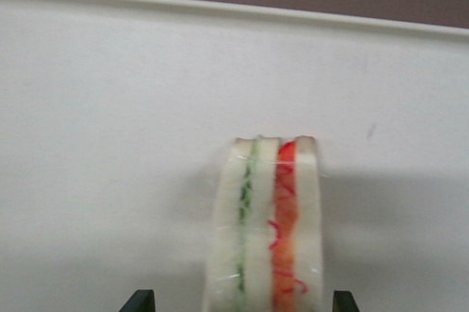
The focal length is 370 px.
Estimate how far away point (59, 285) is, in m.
0.22
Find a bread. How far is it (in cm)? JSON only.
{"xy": [266, 265], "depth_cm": 15.7}
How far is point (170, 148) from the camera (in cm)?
21.1
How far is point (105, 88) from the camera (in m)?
0.20
